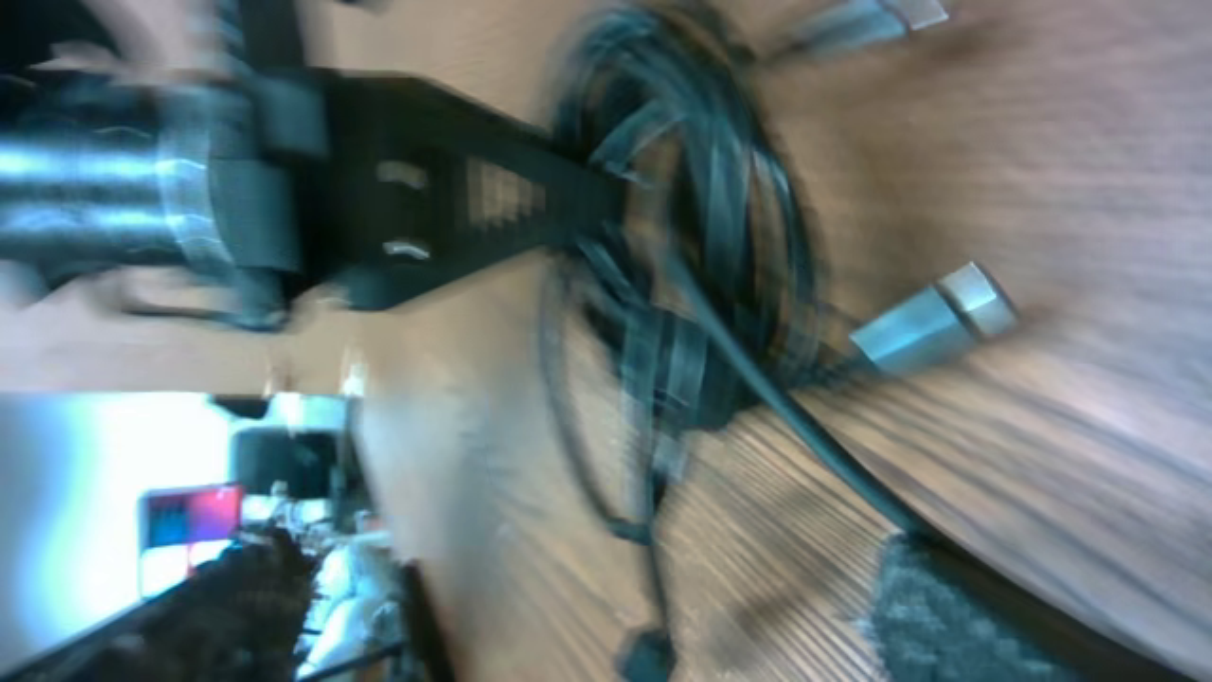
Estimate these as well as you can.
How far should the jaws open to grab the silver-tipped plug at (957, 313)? Approximately 17 millimetres.
